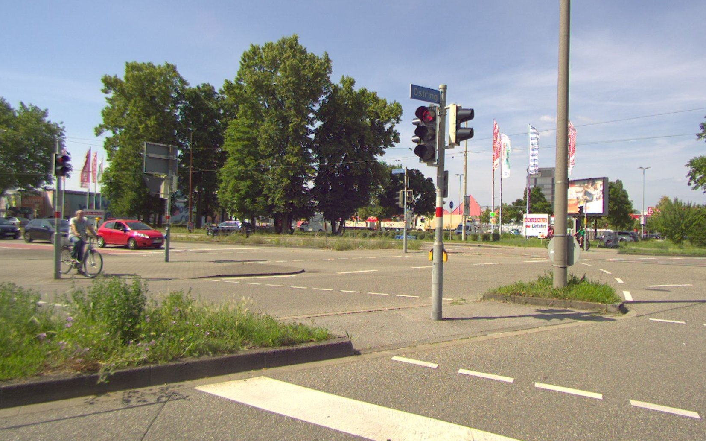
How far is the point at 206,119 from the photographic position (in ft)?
196

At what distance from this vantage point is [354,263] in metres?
15.1

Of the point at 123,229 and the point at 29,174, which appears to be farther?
the point at 29,174

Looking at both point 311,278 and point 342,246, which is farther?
point 342,246

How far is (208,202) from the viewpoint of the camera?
66533 millimetres

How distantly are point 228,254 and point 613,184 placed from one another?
1872 inches

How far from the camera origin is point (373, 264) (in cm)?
1476

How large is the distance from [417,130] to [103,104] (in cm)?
7023

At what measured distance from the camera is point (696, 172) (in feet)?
120

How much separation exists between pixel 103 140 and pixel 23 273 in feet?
199

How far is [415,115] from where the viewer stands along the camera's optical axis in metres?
6.21

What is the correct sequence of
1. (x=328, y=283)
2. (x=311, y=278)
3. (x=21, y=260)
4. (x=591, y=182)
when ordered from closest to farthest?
(x=328, y=283), (x=311, y=278), (x=21, y=260), (x=591, y=182)

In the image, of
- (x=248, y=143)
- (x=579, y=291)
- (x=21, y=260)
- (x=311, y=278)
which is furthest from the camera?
(x=248, y=143)

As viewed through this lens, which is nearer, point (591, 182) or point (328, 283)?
point (328, 283)

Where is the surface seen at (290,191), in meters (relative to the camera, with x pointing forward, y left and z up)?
(47.35, 7.07, 3.19)

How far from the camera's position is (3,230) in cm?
2854

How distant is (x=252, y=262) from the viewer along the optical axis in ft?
47.4

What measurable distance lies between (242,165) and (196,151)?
589 inches

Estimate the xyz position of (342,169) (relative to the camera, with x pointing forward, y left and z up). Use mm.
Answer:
(52659, 1297, 6160)

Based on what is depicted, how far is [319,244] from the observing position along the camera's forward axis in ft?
77.1

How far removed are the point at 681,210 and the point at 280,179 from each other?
139 ft

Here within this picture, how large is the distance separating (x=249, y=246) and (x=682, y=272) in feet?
60.5

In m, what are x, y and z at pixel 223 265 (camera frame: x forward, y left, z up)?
(13.65, 4.19, -1.39)
